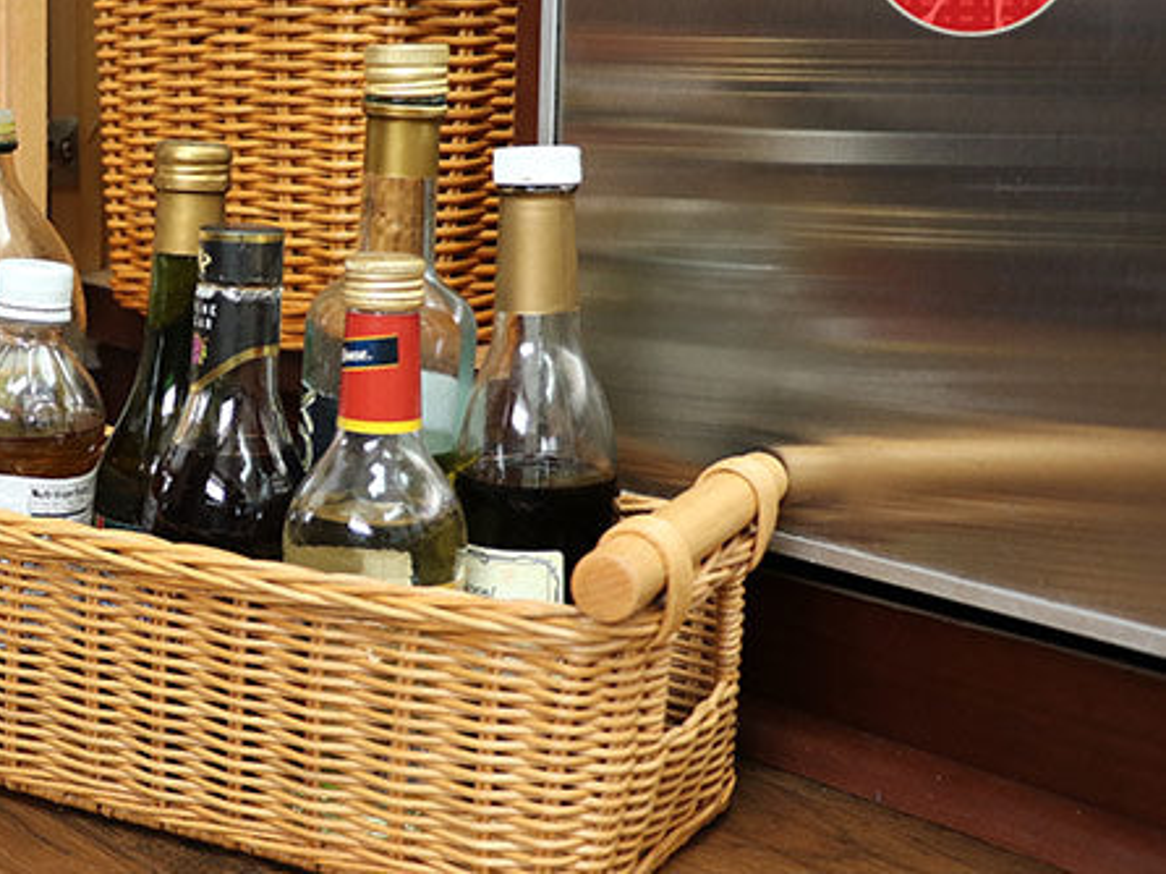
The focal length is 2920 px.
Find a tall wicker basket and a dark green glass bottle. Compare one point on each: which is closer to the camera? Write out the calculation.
Tall wicker basket: at (294, 56), depth ≈ 144.7 cm
Dark green glass bottle: at (166, 323), depth ≈ 131.0 cm
Compare the depths: 131.0 < 144.7
Closer: dark green glass bottle
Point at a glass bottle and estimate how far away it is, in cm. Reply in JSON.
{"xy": [537, 401], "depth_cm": 124.8}
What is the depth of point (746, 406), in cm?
128.7
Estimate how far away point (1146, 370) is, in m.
1.16
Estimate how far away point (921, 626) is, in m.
1.26
